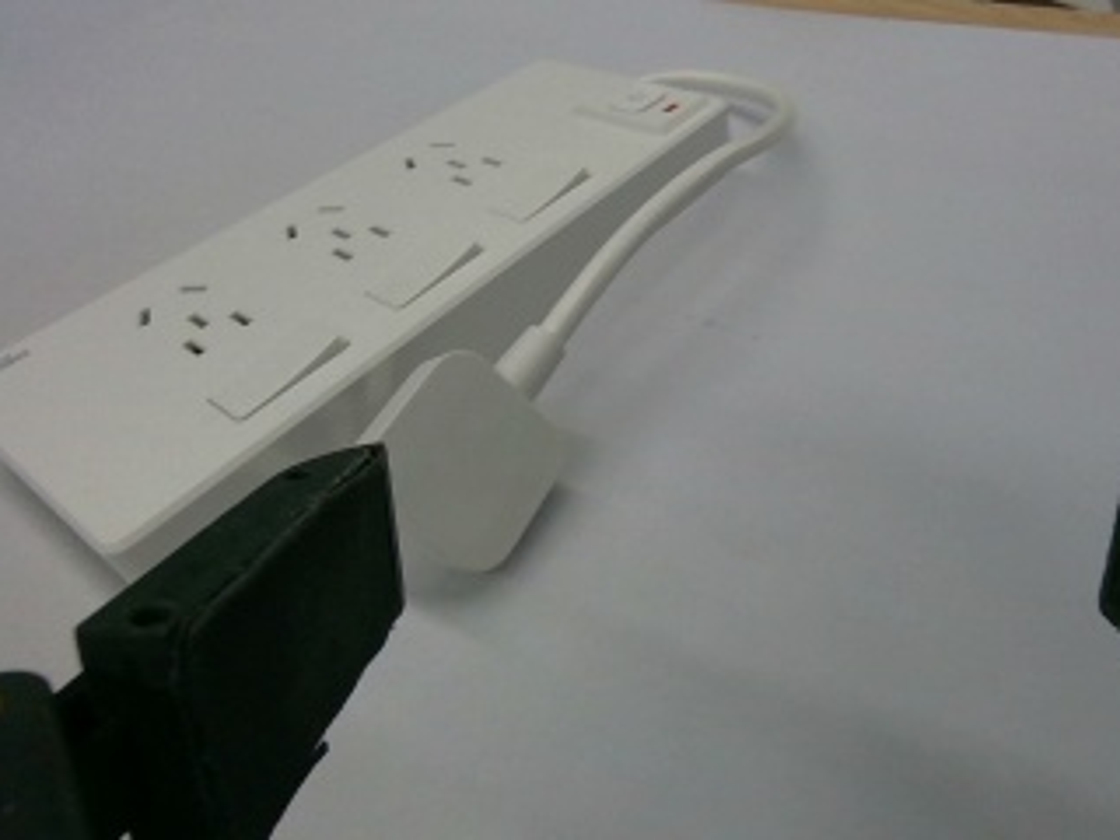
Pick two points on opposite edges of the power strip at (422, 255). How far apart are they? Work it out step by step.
Actual span ≈ 20.7 cm
Edges: (30, 485), (698, 95)
Span in the image = √((698 - 30)² + (485 - 95)²) = 774 px
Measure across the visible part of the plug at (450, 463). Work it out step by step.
Actual span ≈ 3.7 cm
Edges: (387, 406), (524, 531)
Span in the image = √((524 - 387)² + (531 - 406)²) = 185 px
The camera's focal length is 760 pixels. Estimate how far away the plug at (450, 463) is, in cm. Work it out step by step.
Depth = focal length × actual span / span in the image = 760 × 3.7 / 185 = 15.2 cm
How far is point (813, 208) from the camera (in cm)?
24.9
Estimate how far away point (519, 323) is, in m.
0.21
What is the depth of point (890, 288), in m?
0.22
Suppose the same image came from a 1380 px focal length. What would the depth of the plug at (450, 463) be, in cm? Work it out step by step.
Depth = focal length × actual span / span in the image = 1380 × 3.7 / 185 = 27.6 cm
